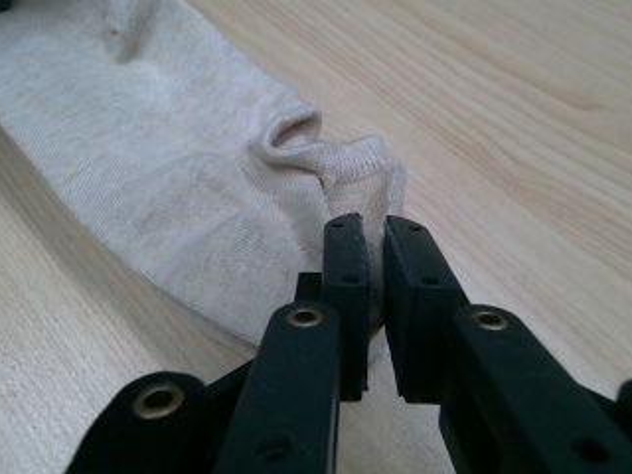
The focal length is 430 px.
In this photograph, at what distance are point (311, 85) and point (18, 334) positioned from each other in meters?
0.145

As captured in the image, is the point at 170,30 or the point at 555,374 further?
the point at 170,30

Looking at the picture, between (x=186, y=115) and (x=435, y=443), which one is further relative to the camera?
(x=186, y=115)

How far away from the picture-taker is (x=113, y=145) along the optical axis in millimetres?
128

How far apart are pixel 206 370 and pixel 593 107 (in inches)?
8.07

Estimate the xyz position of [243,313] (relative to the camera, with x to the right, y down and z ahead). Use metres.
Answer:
(-0.016, 0.017, 0.098)

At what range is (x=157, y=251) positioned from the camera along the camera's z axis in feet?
0.348

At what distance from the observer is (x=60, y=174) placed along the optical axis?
0.120 metres

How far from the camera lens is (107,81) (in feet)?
0.471

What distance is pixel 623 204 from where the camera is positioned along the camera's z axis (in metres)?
0.166

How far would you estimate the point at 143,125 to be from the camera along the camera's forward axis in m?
0.135

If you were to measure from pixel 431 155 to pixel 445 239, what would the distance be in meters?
0.041

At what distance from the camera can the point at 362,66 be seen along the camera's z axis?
0.203 metres

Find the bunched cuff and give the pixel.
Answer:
(334, 164)

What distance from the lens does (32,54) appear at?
0.444 feet

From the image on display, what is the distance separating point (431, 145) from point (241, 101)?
0.081 meters

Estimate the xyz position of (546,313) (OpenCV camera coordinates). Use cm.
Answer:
(7.7, 2.6, 14.0)

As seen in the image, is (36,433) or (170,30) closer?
(36,433)
